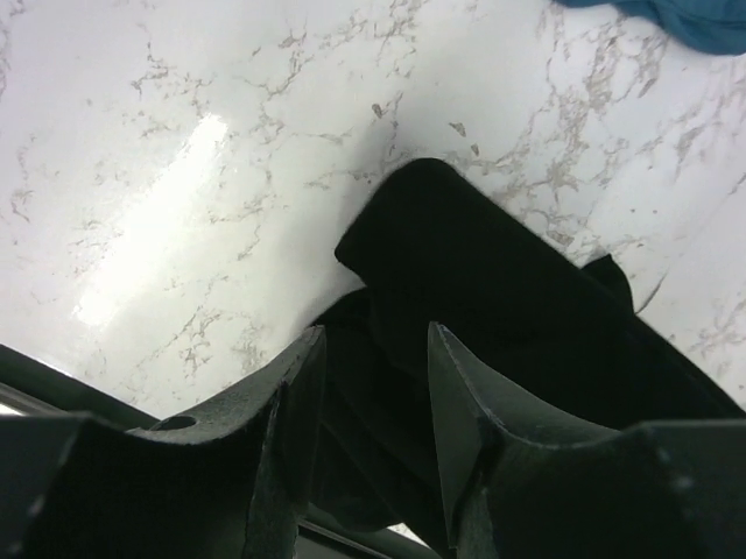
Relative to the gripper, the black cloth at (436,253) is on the right.
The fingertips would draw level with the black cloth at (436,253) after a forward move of 13.9 centimeters.
